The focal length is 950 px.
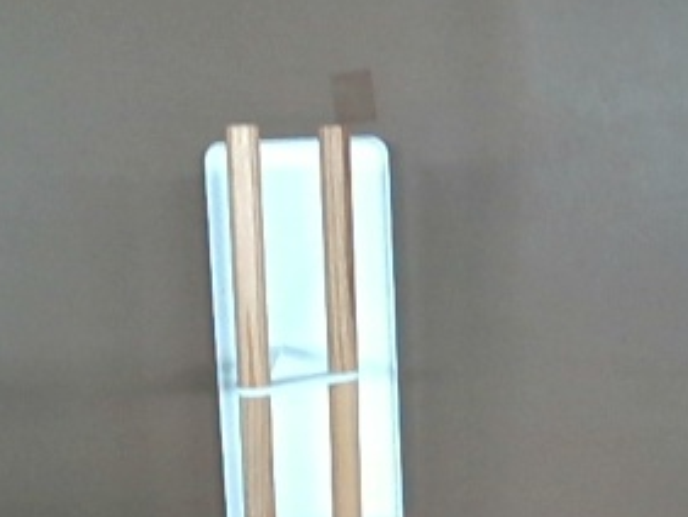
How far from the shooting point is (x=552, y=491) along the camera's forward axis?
1.856 feet

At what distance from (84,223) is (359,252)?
16.2 cm

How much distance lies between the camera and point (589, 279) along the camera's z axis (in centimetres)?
56.1

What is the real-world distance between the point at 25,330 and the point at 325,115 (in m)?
0.22

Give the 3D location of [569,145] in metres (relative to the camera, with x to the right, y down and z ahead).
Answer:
(0.132, -0.066, 0.557)

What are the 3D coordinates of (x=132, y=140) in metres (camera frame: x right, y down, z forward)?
(-0.121, -0.067, 0.557)

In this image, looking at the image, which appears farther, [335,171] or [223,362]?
[223,362]

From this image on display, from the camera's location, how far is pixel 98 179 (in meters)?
0.56

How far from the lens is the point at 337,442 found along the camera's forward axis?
1.527 ft

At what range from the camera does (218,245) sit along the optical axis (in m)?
0.55

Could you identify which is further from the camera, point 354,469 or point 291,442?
point 291,442

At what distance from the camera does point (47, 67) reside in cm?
55.5

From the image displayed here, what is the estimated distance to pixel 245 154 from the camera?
1.375ft

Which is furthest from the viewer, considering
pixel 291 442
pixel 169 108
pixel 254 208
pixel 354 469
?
pixel 169 108

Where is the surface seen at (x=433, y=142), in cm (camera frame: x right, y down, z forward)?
(5.2, -6.7, 55.7)

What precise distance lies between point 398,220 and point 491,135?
2.88 inches

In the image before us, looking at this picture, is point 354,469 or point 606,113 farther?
point 606,113

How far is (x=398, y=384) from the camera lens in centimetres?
56.2

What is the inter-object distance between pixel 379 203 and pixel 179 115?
4.95 inches

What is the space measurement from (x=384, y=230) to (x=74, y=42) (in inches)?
8.13

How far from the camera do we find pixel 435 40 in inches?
21.85

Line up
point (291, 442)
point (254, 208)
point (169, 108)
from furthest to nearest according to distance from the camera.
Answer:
point (169, 108), point (291, 442), point (254, 208)

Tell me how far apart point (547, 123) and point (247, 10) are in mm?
184
